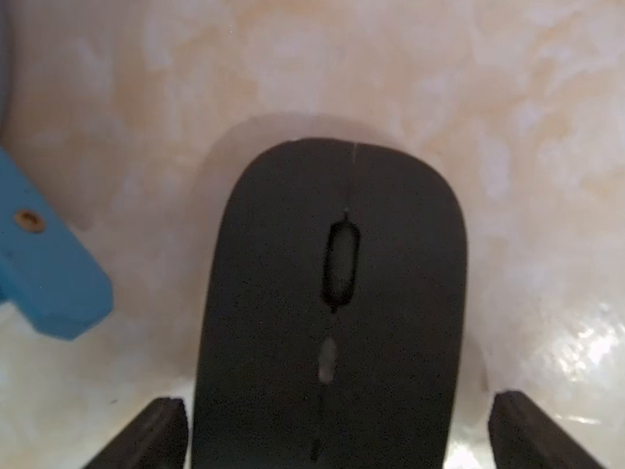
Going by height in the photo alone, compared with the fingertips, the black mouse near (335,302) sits higher.
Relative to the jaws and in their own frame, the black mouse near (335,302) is 0.0 cm right, 3.2 cm up and 0.4 cm forward.
